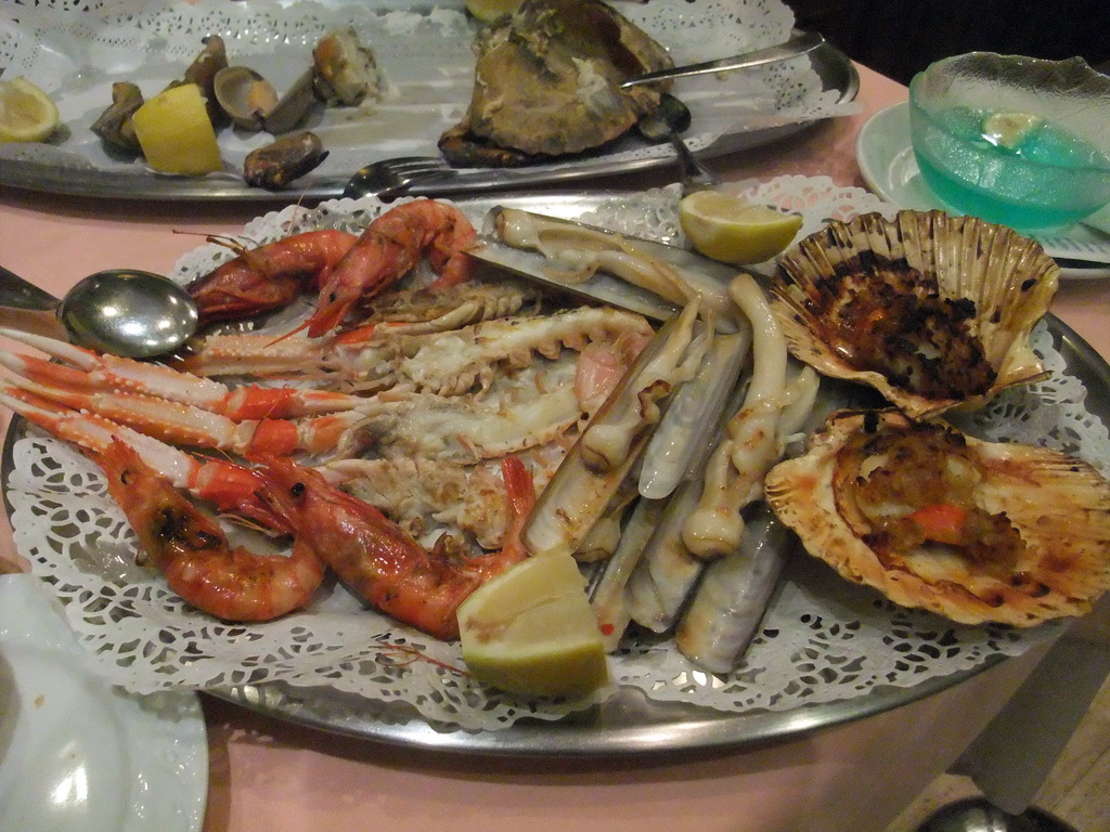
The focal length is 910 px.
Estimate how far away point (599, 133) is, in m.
0.55
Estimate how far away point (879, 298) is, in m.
0.41
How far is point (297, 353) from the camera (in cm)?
43.5
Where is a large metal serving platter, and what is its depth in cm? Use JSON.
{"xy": [630, 704], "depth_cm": 31.5}
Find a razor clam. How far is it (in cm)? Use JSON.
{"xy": [744, 564], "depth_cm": 33.4}
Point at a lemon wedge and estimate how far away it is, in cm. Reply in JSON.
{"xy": [534, 631], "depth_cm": 29.5}
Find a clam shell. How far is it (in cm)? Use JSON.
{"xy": [940, 282], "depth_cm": 41.0}
